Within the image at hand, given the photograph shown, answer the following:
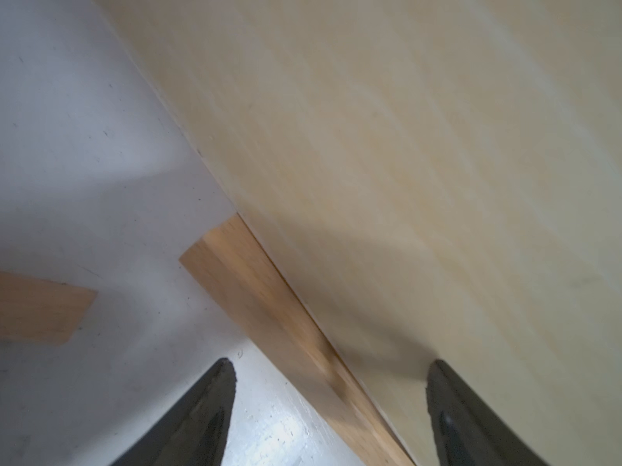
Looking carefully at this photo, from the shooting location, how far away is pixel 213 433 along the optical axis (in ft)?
0.275

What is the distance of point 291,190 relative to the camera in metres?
0.082

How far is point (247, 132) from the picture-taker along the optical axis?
8.0 cm

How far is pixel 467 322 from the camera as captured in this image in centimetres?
8.6

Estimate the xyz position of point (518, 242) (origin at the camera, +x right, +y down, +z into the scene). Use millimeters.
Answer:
(50, 2, 64)

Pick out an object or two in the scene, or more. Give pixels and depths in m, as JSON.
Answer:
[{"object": "wooden strip", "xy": [269, 311], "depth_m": 0.095}]

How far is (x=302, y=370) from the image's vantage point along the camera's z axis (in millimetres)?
109

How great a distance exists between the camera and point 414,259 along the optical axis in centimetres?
8.2

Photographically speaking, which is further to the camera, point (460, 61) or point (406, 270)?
point (406, 270)

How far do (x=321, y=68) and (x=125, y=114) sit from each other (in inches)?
5.40

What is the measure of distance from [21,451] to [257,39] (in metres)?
0.162

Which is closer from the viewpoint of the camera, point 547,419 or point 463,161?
point 463,161

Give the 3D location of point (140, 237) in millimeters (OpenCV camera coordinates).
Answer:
(-90, 3, 136)

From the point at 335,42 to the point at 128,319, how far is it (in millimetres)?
140

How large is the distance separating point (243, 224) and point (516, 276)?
8.7 centimetres

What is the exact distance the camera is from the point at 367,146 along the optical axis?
0.067 metres

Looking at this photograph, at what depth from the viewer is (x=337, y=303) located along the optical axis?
0.104 metres

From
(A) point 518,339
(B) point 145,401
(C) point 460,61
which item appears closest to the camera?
(C) point 460,61
